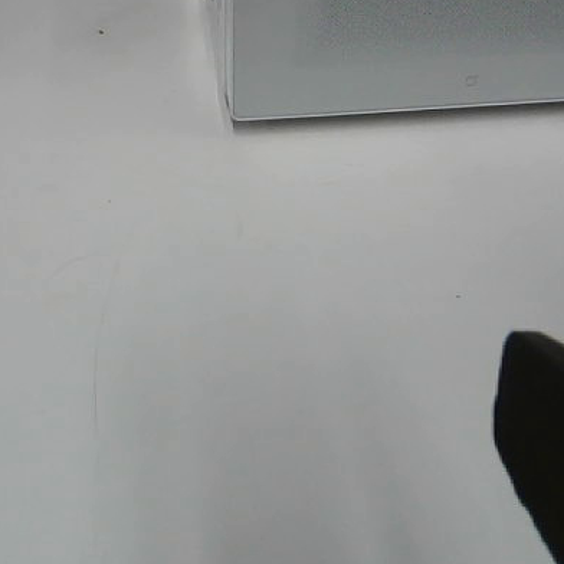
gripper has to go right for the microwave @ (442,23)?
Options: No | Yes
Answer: Yes
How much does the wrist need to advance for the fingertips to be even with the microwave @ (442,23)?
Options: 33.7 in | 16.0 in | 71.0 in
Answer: 16.0 in
